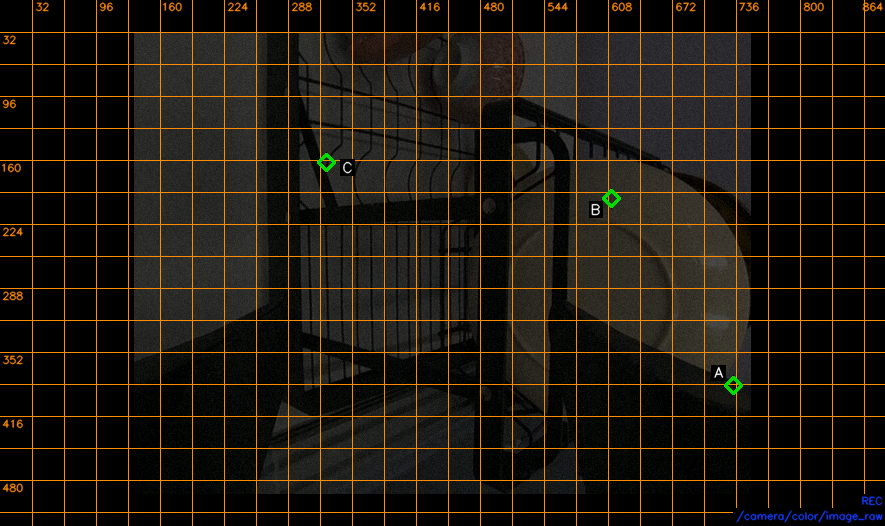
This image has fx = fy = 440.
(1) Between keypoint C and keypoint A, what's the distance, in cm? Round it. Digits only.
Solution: 38
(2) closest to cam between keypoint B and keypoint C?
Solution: keypoint B
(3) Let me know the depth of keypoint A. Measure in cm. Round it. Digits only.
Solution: 8
